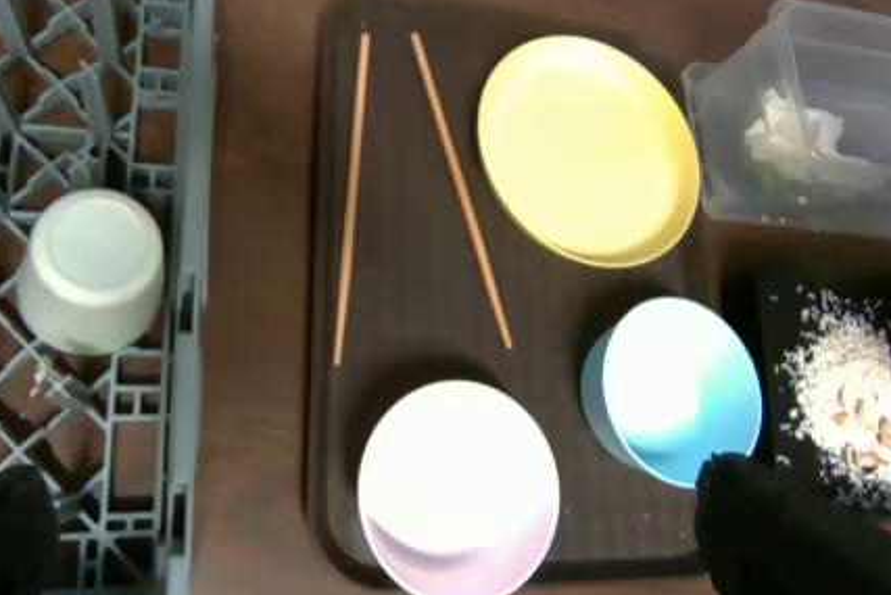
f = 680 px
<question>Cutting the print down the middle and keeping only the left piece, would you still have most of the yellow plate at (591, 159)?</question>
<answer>No.</answer>
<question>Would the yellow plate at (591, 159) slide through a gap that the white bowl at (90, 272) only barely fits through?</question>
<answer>No.</answer>
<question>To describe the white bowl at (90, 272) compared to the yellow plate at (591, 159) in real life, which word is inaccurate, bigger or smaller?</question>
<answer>Bigger.</answer>
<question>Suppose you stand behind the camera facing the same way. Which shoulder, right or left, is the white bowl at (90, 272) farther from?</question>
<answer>Right.</answer>
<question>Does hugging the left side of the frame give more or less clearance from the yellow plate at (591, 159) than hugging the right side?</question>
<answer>More.</answer>
